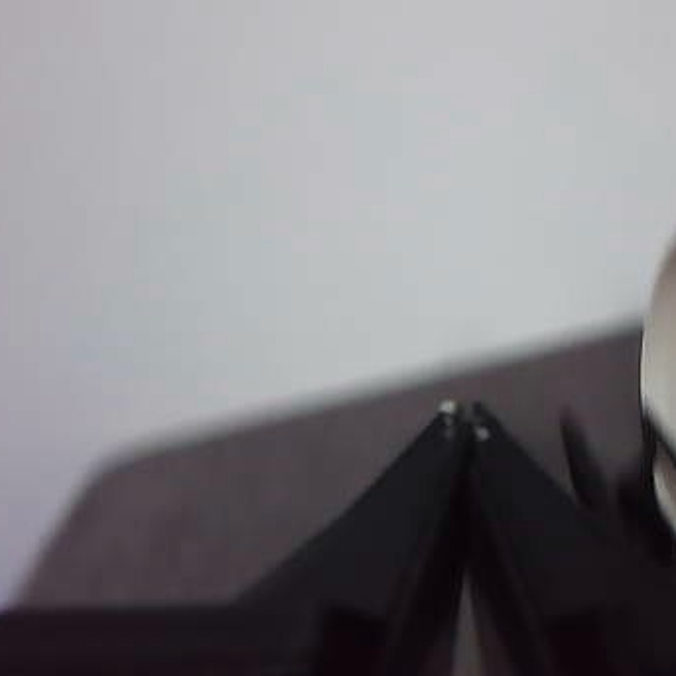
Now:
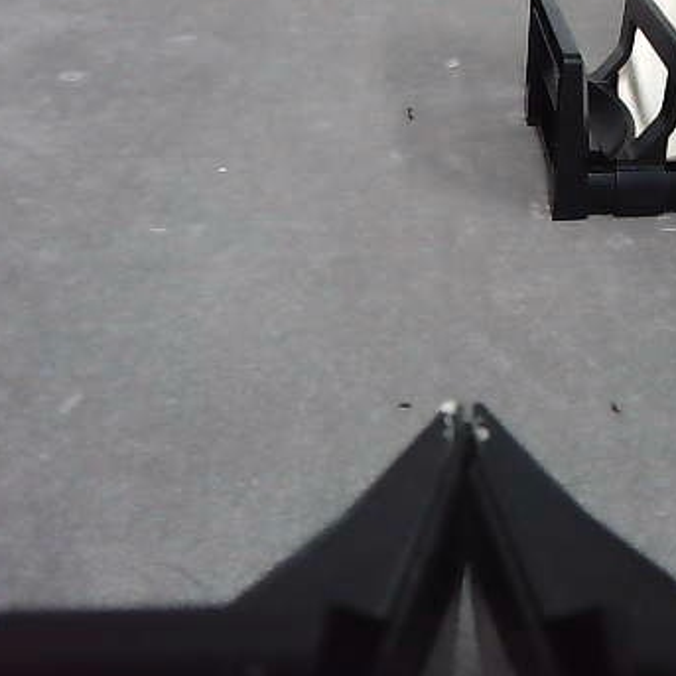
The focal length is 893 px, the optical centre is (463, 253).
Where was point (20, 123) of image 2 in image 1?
hidden
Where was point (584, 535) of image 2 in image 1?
on the gripper
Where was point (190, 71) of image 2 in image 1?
[296, 531]
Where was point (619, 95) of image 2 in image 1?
[658, 487]
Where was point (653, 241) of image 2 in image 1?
out of view
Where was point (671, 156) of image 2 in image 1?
out of view
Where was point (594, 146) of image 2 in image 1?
hidden
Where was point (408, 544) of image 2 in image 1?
on the gripper
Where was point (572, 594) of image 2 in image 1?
on the gripper
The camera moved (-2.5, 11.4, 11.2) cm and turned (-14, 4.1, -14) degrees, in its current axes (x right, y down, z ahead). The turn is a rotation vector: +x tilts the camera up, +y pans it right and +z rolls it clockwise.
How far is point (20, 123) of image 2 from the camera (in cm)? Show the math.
In image 1: hidden, so can't triangulate
Estimated depth ≈ 49.0 cm
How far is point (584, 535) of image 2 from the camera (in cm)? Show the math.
In image 1: it moves with the camera, so can't triangulate
Estimated depth ≈ 9.1 cm
